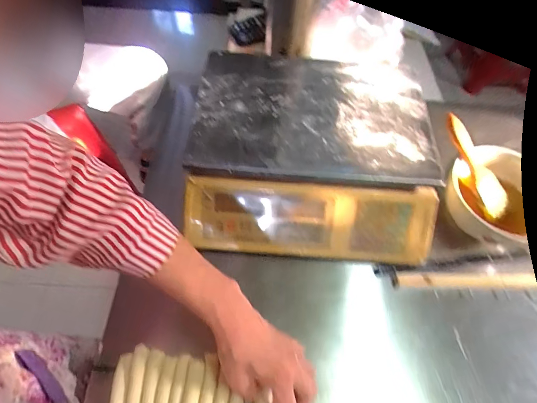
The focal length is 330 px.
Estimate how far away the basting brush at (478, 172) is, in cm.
48.8
